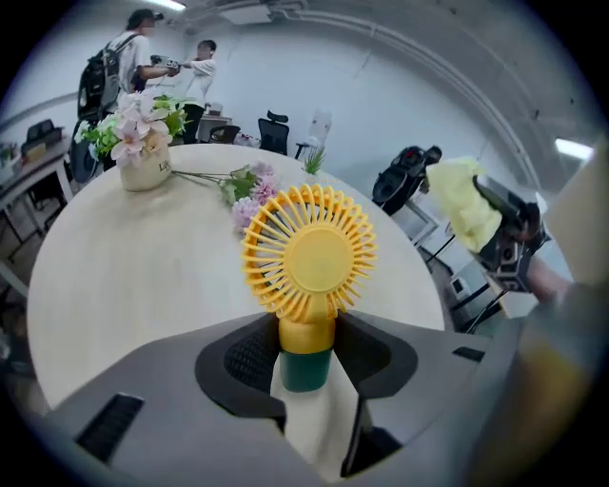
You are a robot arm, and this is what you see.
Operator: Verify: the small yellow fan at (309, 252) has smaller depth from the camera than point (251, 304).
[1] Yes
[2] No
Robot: [1]
